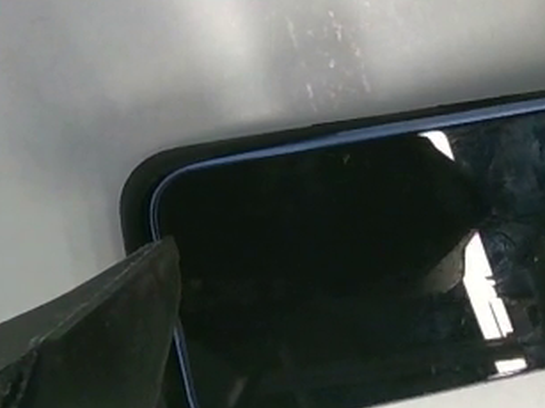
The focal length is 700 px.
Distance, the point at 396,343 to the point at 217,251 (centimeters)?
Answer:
5.2 cm
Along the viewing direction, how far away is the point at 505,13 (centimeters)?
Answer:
It's 18.7 cm away.
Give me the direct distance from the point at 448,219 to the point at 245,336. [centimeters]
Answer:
roughly 5.7 cm
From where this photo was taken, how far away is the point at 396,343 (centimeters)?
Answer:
I'd say 17.6 cm.
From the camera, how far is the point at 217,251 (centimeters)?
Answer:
Depth: 16.5 cm.
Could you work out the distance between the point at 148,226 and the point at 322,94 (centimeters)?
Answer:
It's about 5.4 cm.
